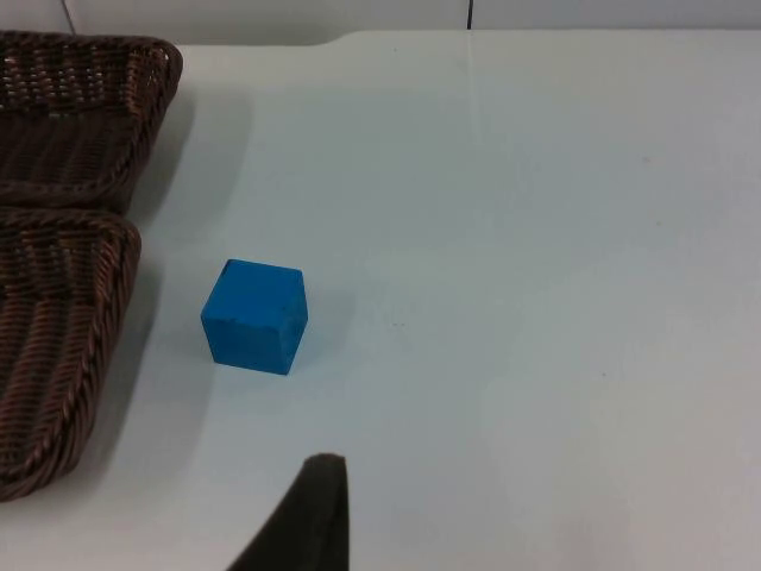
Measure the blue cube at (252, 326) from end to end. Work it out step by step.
Physical size ≈ 6.8 cm
Opposite edges: (245, 367), (263, 263)
Size in the image = √((263 − 245)² + (367 − 263)²) = 106 px
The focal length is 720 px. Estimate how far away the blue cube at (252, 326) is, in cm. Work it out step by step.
Distance from the camera = focal length × physical size ÷ size in the image = 720 × 6.8 ÷ 106 = 46.2 cm
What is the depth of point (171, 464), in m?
0.428
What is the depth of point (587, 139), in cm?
61.8
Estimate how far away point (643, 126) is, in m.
0.629
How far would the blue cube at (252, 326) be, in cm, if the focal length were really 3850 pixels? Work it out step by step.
Distance from the camera = focal length × physical size ÷ size in the image = 3850 × 6.8 ÷ 106 = 247.0 cm
